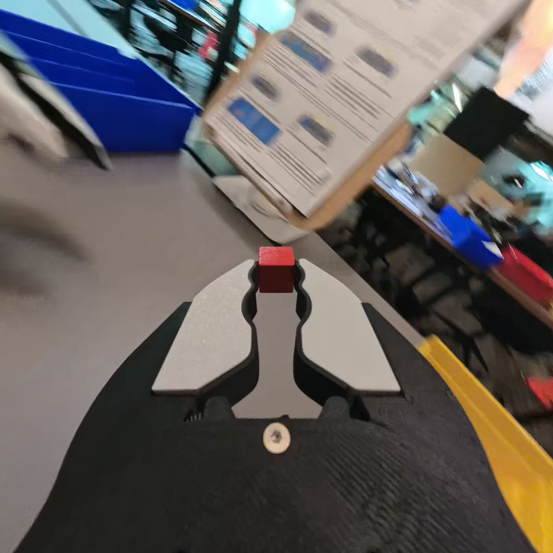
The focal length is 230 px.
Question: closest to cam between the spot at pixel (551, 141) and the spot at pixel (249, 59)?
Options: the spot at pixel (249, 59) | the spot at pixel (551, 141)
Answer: the spot at pixel (249, 59)

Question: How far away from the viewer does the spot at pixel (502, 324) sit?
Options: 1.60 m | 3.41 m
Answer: 1.60 m

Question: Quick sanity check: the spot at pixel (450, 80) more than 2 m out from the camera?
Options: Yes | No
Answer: Yes

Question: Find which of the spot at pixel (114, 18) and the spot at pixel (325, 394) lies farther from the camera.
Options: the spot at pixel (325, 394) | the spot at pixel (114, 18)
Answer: the spot at pixel (114, 18)

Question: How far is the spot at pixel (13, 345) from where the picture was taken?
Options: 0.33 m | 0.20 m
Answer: 0.20 m

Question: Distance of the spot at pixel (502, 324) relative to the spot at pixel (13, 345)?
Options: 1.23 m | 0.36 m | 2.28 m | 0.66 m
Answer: 2.28 m

